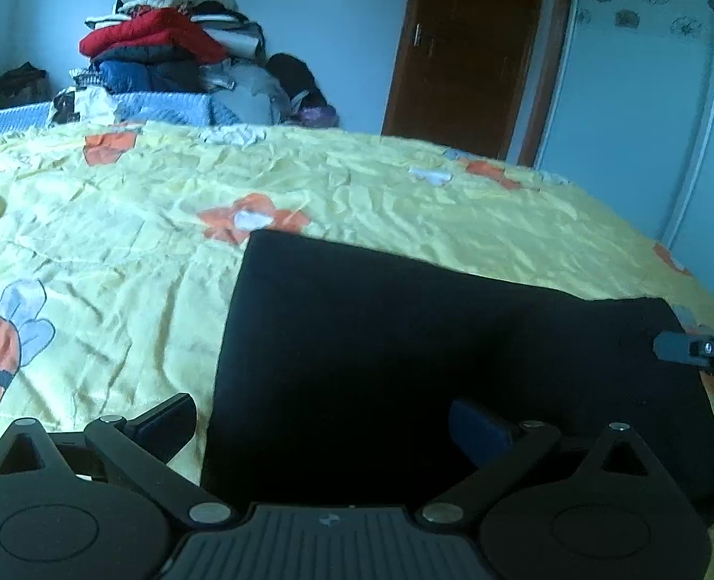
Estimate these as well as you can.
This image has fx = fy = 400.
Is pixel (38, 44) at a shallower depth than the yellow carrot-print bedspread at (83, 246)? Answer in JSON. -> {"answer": false}
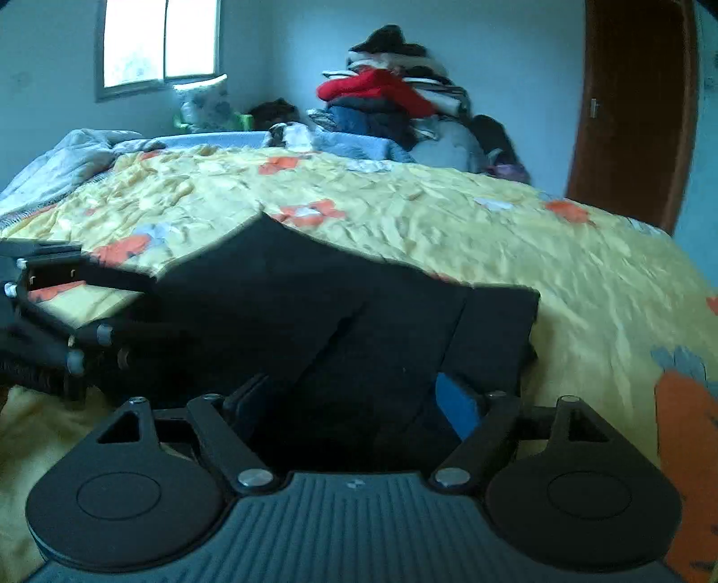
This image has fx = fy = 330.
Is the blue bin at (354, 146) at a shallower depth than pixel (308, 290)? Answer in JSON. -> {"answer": false}
